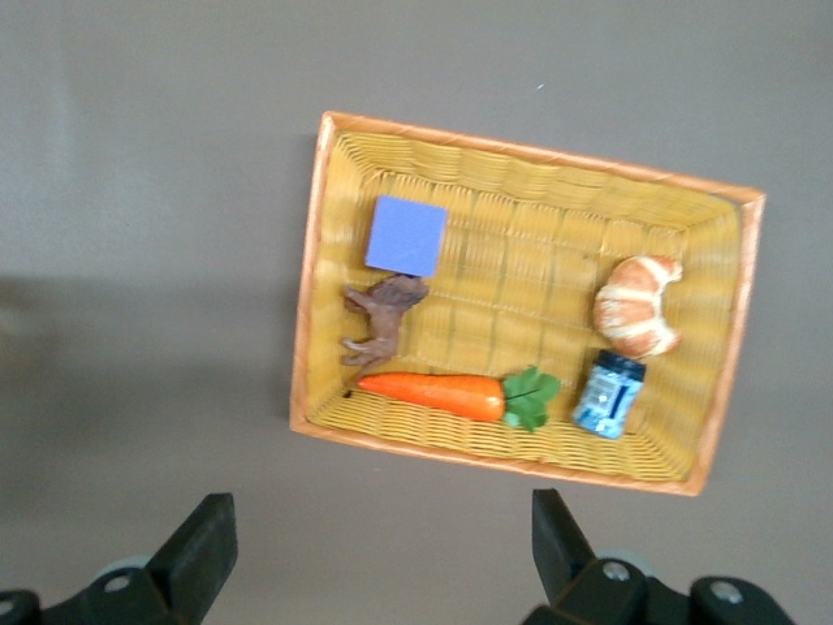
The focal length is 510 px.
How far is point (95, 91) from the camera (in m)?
0.473
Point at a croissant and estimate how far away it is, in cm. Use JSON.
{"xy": [629, 319], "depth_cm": 46.0}
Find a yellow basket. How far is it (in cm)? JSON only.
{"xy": [542, 220], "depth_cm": 49.2}
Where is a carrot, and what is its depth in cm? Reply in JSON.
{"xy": [516, 400], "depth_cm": 48.4}
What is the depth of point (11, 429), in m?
0.504
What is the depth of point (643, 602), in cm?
9.6
